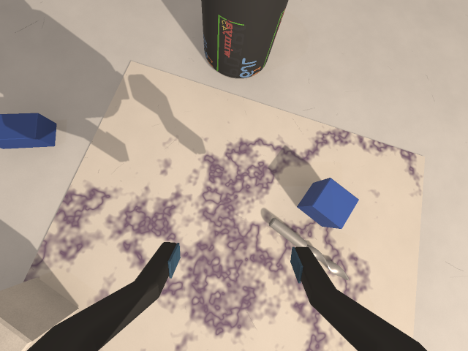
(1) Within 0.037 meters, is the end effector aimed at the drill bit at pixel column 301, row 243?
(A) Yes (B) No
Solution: B
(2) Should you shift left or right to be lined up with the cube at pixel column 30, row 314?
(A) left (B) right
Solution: A
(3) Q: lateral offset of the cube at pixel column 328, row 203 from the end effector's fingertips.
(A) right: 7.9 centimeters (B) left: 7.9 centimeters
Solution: A
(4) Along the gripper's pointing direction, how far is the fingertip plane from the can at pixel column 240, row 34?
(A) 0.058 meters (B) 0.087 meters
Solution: B
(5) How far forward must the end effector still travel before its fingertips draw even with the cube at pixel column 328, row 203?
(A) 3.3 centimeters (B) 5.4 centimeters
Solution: B
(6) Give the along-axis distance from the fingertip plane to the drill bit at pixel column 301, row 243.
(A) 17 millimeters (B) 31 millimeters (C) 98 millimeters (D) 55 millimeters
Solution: D
